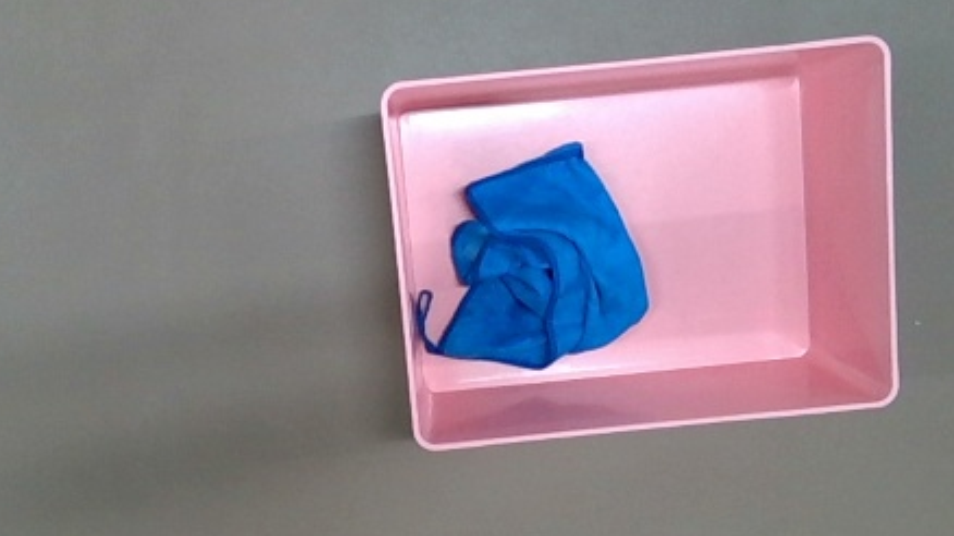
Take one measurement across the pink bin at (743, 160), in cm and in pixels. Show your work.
Physical span: about 33.5 cm
Opposite edges: (399, 268), (891, 220)
Span in pixels = sqrt((891 - 399)^2 + (268 - 220)^2) = 494 px
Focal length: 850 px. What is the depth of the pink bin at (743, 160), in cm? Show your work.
Depth = focal length * physical span / span in pixels = 850 * 33.5 / 494 = 57.6 cm
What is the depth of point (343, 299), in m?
0.652
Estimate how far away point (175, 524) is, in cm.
68.0
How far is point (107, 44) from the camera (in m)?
0.627
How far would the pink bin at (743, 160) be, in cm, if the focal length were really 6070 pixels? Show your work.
Depth = focal length * physical span / span in pixels = 6070 * 33.5 / 494 = 411.6 cm
